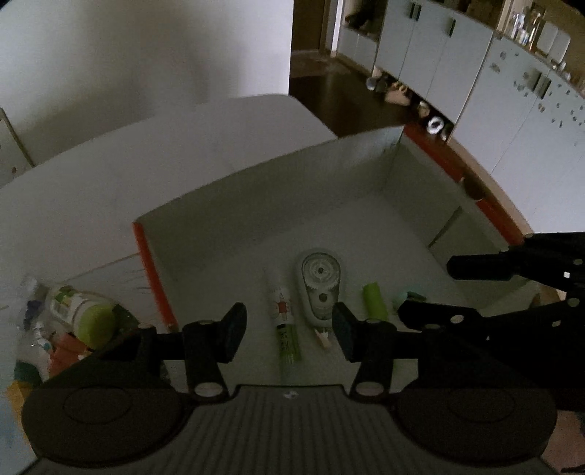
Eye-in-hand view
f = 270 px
Question: What distance is there between the spot at (152, 225) and the desk at pixel (80, 204)?
Answer: Close to 252 mm.

Question: distance camera the spot at (238, 352)
Answer: Close to 235 mm.

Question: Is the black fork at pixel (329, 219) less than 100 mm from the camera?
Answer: I can't tell, because I don't see any black fork.

Question: How much deeper does the spot at (309, 97) sit in the image than the white box at pixel (277, 190)?
Answer: 1688 mm, approximately.

